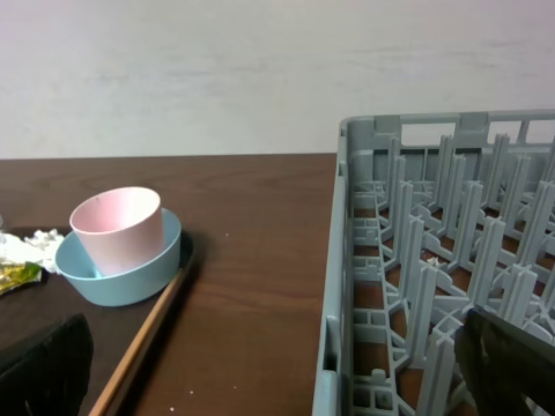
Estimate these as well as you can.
[request] pixel (297, 351) vs pixel (256, 110), which is further away
(a) pixel (297, 351)
(b) pixel (256, 110)
[reply] (b) pixel (256, 110)
[request] does the camera sit more than 200 mm from pixel (451, 191)
(a) Yes
(b) No
[reply] (a) Yes
[request] pixel (74, 303) vs pixel (313, 146), which is further away
(a) pixel (74, 303)
(b) pixel (313, 146)
[reply] (b) pixel (313, 146)
[request] Depth estimate for pixel (433, 229), please.
(a) 395 mm
(b) 637 mm
[reply] (a) 395 mm
